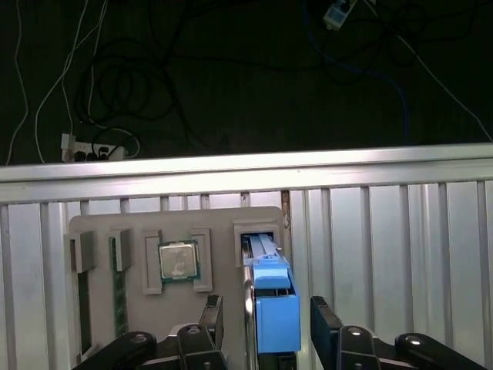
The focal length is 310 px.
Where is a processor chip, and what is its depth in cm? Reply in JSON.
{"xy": [179, 260], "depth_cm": 28.0}
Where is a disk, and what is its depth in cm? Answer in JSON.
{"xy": [273, 309], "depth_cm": 14.3}
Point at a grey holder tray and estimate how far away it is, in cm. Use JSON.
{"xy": [223, 223], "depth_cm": 29.3}
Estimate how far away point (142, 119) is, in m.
1.13
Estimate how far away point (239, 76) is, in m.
1.13
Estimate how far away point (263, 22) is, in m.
1.13
